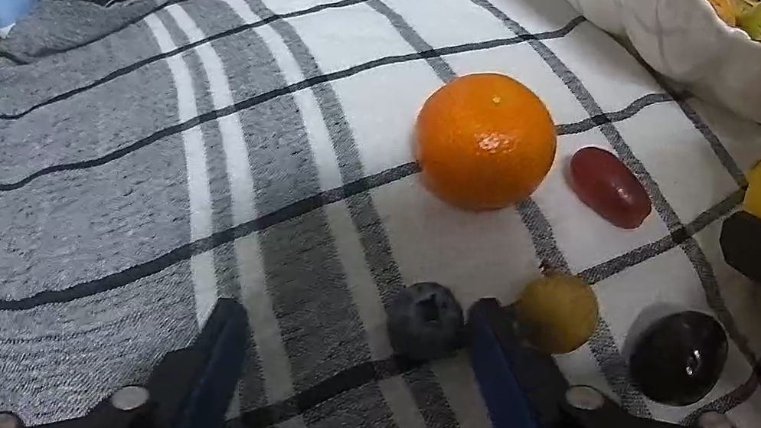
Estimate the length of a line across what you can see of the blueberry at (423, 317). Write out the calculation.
Actual span ≈ 2.2 cm
Endpoints: (415, 284), (435, 360)
Span in the image = sqrt((435 - 415)^2 + (360 - 284)^2) = 79 px
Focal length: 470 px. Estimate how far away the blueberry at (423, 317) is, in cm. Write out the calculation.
Depth = focal length * actual span / span in the image = 470 * 2.2 / 79 = 13.1 cm
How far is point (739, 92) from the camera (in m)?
0.144
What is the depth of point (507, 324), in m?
0.101
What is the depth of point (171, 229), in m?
0.157
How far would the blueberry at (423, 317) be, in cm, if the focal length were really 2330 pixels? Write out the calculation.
Depth = focal length * actual span / span in the image = 2330 * 2.2 / 79 = 64.9 cm
